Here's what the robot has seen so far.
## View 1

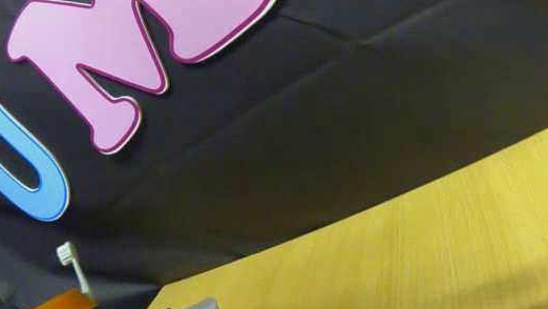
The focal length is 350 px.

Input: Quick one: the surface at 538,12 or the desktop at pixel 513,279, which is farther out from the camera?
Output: the surface at 538,12
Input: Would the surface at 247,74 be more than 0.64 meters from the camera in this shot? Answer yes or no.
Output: no
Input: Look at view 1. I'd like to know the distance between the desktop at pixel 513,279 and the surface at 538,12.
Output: around 0.336 meters
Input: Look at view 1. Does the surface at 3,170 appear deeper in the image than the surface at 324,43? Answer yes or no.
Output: yes
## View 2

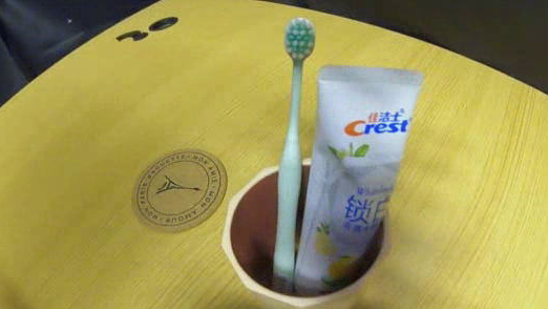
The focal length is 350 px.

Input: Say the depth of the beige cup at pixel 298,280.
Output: around 0.157 meters
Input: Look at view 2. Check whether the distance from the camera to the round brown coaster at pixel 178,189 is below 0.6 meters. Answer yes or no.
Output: yes
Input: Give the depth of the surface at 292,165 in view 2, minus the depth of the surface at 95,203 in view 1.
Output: -0.437 meters
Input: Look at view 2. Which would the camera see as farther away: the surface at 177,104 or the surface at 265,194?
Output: the surface at 177,104
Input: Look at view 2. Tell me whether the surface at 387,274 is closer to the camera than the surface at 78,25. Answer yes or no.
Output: yes
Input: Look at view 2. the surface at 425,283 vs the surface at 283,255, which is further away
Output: the surface at 425,283
